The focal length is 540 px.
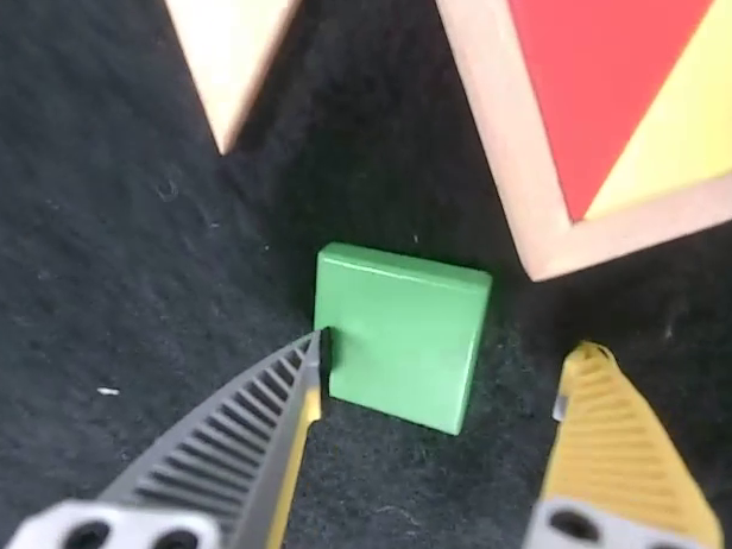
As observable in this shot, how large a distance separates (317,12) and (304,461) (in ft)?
0.34

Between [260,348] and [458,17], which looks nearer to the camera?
[458,17]

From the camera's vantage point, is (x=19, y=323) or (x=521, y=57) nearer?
(x=521, y=57)

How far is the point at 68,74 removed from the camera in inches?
4.11

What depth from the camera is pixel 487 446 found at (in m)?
0.14

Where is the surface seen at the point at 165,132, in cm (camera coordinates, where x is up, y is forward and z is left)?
(2.9, 10.8, 4.1)

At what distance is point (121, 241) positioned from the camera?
0.385 feet

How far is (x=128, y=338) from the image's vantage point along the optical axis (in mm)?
126

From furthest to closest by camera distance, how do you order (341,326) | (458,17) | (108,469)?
(108,469) → (341,326) → (458,17)

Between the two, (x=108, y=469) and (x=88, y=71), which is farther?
(x=108, y=469)

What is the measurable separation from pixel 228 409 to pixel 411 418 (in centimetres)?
4.2

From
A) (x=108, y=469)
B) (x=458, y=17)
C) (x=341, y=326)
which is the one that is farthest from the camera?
(x=108, y=469)

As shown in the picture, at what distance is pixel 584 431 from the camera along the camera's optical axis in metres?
0.09

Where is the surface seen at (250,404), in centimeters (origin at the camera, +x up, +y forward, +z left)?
(-2.4, 9.9, 2.1)

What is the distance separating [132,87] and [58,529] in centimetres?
7.9

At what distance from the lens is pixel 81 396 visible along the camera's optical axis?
133mm

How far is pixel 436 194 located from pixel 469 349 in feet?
0.11

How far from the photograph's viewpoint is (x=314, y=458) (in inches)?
5.47

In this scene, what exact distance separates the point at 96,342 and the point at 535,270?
101 mm

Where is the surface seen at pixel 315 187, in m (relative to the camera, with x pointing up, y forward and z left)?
(0.018, 0.112, 0.011)

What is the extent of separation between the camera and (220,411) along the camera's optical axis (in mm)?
96

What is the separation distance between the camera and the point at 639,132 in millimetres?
101

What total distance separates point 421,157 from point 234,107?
0.04 m
